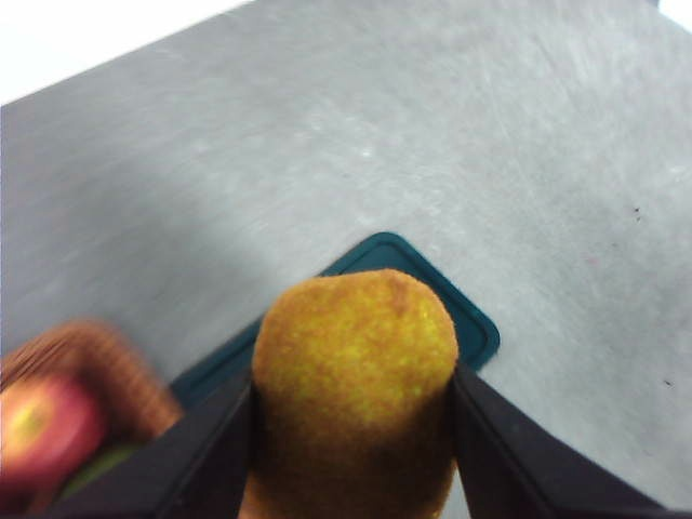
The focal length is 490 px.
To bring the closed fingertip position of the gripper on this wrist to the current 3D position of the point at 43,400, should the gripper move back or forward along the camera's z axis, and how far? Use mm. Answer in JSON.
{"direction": "forward", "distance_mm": 193}

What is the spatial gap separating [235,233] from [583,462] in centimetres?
43.4

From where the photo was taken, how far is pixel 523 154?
577 mm

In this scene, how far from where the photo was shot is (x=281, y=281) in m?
0.462

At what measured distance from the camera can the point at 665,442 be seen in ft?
1.429

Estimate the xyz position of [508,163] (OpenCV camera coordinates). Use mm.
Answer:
(178, -111, 567)

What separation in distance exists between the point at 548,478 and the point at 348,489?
43 mm

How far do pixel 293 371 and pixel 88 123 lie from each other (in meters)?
0.522

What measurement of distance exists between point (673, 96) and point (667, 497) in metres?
0.512

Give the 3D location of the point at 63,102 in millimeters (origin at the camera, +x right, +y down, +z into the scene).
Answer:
(-312, -169, 528)

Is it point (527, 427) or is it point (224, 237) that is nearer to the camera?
point (527, 427)

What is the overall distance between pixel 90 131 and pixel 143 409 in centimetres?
32.2

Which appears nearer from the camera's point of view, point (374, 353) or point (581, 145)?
point (374, 353)

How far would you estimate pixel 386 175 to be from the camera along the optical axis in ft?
1.762

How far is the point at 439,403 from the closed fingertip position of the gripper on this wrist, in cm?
2.5

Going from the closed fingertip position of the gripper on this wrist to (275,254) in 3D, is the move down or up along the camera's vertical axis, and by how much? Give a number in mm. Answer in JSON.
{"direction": "up", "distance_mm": 35}

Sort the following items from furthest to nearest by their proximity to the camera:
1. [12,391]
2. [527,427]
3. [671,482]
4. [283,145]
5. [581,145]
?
1. [581,145]
2. [283,145]
3. [671,482]
4. [12,391]
5. [527,427]

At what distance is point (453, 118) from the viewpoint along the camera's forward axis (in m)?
0.589

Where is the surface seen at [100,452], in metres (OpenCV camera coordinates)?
(-0.170, 0.128, 0.329)

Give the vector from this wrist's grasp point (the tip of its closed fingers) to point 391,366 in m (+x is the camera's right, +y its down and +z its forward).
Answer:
(0.007, -0.008, -0.023)

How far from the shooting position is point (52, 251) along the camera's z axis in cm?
44.8

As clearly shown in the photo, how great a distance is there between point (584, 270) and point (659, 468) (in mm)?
191

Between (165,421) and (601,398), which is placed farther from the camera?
(601,398)

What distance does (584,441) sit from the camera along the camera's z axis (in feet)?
1.401

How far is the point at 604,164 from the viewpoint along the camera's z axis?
22.99 inches

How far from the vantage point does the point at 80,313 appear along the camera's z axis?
0.425 m

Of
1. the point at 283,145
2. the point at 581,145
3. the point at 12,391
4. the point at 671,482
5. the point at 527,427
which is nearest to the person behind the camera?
the point at 527,427
